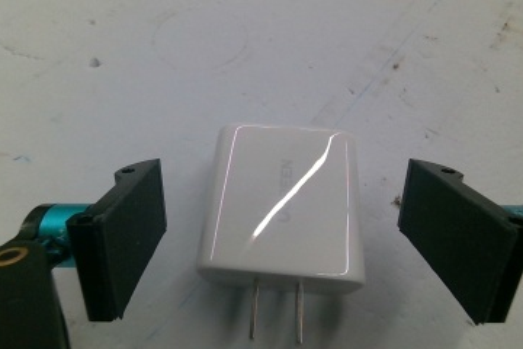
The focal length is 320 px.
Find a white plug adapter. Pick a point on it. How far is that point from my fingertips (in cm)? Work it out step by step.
Where the fingertips would meet: pixel (281, 195), depth ≈ 11.4 cm
White plug adapter: pixel (281, 240), depth ≈ 8.7 cm
Forward = object depth - fingertip depth = 8.7 - 11.4 = -2.7 cm
Right of the fingertips ≈ -0.2 cm
Down from the fingertips ≈ 1.1 cm
Distance = √(forward² + right² + down²) = √((-2.7)² + (-0.2)² + 1.1²) = 2.9 cm
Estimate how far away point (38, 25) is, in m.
0.170
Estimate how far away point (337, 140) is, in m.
0.103
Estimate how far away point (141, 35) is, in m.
0.167
